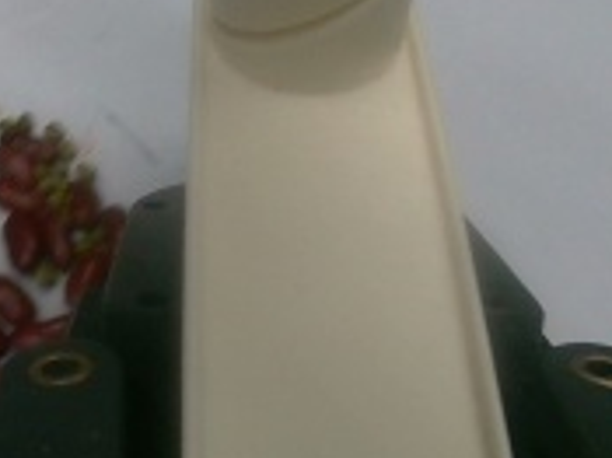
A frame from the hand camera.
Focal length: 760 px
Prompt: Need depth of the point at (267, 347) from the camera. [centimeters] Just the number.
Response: 7.7

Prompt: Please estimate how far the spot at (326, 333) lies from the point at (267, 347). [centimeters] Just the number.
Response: 0.6

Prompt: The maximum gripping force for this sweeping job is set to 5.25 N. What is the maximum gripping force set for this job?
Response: 5.25 N

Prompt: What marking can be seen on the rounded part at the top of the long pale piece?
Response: A thin curved line runs across it.

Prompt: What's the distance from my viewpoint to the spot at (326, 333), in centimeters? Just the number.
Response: 7.9

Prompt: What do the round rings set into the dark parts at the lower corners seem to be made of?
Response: brass-coloured metal

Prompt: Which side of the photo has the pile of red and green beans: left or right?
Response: the left side

